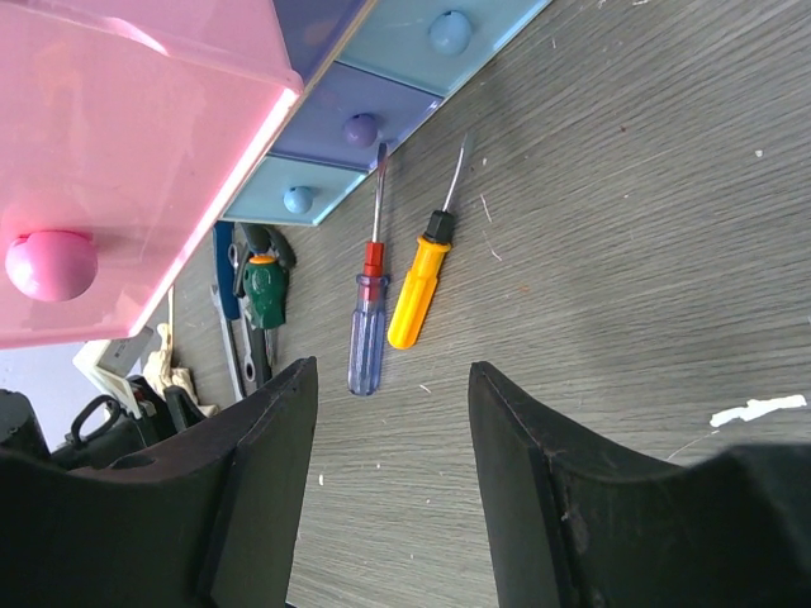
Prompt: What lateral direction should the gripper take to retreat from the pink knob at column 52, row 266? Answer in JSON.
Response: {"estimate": "right"}

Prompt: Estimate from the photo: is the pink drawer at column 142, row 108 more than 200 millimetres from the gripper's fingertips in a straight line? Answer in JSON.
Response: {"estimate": false}

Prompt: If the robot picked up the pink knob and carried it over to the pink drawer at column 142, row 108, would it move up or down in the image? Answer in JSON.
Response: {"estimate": "up"}

